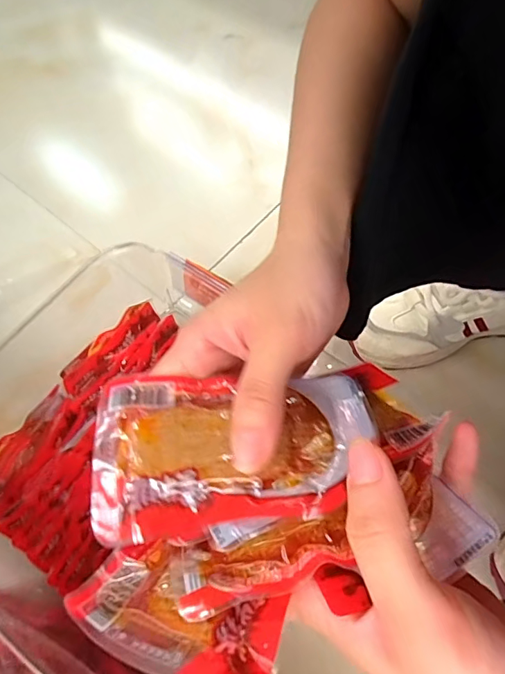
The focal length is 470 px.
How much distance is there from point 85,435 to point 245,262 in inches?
11.11

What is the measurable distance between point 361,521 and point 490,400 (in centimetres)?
41.6

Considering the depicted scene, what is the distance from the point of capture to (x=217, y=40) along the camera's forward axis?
740mm

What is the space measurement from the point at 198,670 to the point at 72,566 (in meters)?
0.264

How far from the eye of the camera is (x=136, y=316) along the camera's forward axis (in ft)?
1.512

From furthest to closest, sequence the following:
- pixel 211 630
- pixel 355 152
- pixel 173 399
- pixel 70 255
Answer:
pixel 70 255 → pixel 355 152 → pixel 173 399 → pixel 211 630

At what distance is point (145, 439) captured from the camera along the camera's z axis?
0.186 m

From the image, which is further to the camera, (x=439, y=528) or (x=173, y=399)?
(x=173, y=399)

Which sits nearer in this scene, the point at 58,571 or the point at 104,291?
the point at 58,571

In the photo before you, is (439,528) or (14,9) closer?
(439,528)

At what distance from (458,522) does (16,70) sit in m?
0.973

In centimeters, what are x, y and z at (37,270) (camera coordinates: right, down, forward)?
(-25.8, -8.0, 55.7)

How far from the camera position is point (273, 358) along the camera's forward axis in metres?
0.185

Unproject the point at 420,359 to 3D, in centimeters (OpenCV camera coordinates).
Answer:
(17.8, 2.4, 49.7)

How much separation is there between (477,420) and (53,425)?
41.3 cm

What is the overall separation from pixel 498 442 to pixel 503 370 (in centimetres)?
8.2

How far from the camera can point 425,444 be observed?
19.6 cm

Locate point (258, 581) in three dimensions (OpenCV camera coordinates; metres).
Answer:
(0.002, 0.081, 0.156)

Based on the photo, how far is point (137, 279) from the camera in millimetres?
550

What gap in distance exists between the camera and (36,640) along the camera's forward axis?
1.032 ft

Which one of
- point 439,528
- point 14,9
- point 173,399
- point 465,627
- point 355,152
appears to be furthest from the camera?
point 14,9

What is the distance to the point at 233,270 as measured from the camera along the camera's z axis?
1.873 ft

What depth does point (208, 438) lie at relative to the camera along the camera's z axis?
188 mm
